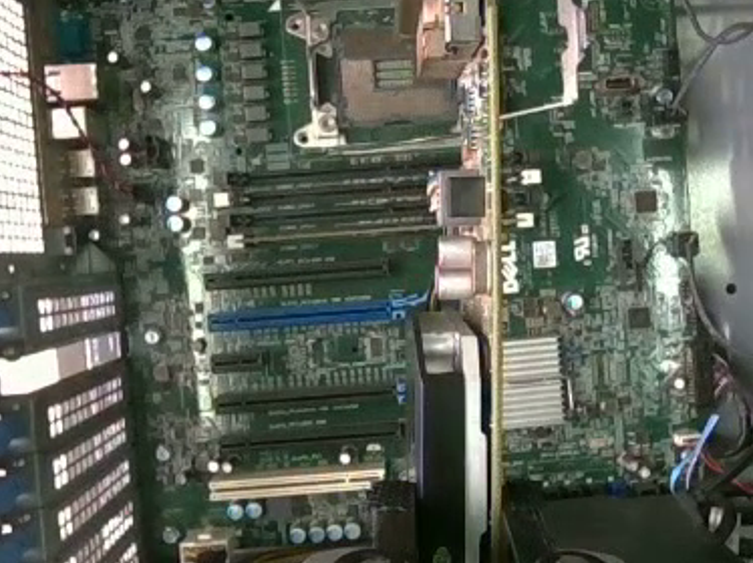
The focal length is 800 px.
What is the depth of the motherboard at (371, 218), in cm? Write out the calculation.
Actual span ≈ 29.4 cm
Edge pixels: (96, 245), (683, 188)
Apparent span = √((683 - 96)² + (245 - 188)²) = 590 px
Distance = focal length × actual span / apparent span = 800 × 29.4 / 590 = 39.9 cm
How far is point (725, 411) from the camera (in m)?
0.403
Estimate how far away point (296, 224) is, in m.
0.393
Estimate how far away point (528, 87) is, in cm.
39.7
